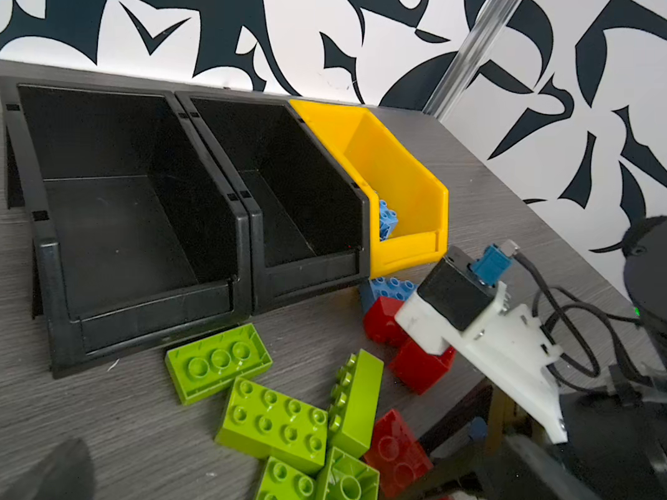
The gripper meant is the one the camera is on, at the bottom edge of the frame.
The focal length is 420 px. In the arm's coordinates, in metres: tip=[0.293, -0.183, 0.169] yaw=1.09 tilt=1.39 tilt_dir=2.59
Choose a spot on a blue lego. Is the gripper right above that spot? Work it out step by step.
Blue lego: pixel (389, 215)
Spot straight below the gripper: below the picture
Error right in the picture ≈ 0.159 m
Error up in the picture ≈ 0.304 m
Picture right, in the arm's axes = (cos(yaw), sin(yaw)) = (cos(1.09), sin(1.09)) = (0.462, 0.887)
Picture up, in the arm's axes = (-sin(yaw), cos(yaw)) = (-0.887, 0.462)
Move = error right × picture right + error up × picture up = 0.159 × (0.462, 0.887) + 0.304 × (-0.887, 0.462) = (-0.196, 0.281) m
New position = tip + move = (0.293, -0.183) + (-0.196, 0.281) = (0.097, 0.098) m
Length of the move = √((-0.196)² + 0.281²) = 0.343 m
Lined up (within 0.02 m)? 0.343 ≥ 0.02, so no
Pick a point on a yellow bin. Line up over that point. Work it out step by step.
Yellow bin: pixel (393, 178)
Spot straight below the gripper: below the picture
Error right in the picture ≈ 0.167 m
Error up in the picture ≈ 0.352 m
Picture right, in the arm's axes = (cos(yaw), sin(yaw)) = (cos(1.09), sin(1.09)) = (0.462, 0.887)
Picture up, in the arm's axes = (-sin(yaw), cos(yaw)) = (-0.887, 0.462)
Move = error right × picture right + error up × picture up = 0.167 × (0.462, 0.887) + 0.352 × (-0.887, 0.462) = (-0.235, 0.311) m
New position = tip + move = (0.293, -0.183) + (-0.235, 0.311) = (0.058, 0.128) m
Length of the move = √((-0.235)² + 0.311²) = 0.390 m
Lined up before moving (within 0.02 m)? 0.390 ≥ 0.02, so no
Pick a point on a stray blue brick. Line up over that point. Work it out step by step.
Stray blue brick: pixel (393, 287)
Spot straight below the gripper: below the picture
Error right in the picture ≈ 0.156 m
Error up in the picture ≈ 0.224 m
Picture right, in the arm's axes = (cos(yaw), sin(yaw)) = (cos(1.09), sin(1.09)) = (0.462, 0.887)
Picture up, in the arm's axes = (-sin(yaw), cos(yaw)) = (-0.887, 0.462)
Move = error right × picture right + error up × picture up = 0.156 × (0.462, 0.887) + 0.224 × (-0.887, 0.462) = (-0.127, 0.242) m
New position = tip + move = (0.293, -0.183) + (-0.127, 0.242) = (0.166, 0.059) m
Length of the move = √((-0.127)² + 0.242²) = 0.273 m
Lined up before moving (within 0.02 m)? 0.273 ≥ 0.02, so no
